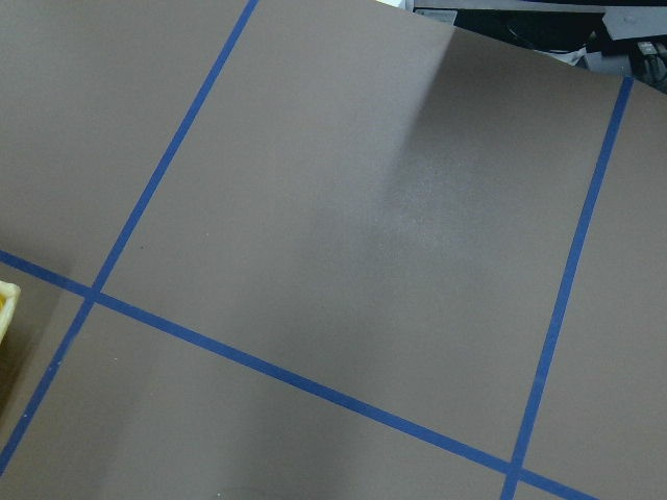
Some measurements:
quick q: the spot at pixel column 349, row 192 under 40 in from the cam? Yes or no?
yes
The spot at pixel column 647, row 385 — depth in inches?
about 16.5 in
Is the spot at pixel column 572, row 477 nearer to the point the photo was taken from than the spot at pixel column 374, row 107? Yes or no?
yes
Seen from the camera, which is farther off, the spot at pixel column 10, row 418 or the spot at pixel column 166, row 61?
the spot at pixel column 166, row 61
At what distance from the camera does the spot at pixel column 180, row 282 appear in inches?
about 17.5 in
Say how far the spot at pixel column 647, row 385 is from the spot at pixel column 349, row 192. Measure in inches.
about 12.5 in
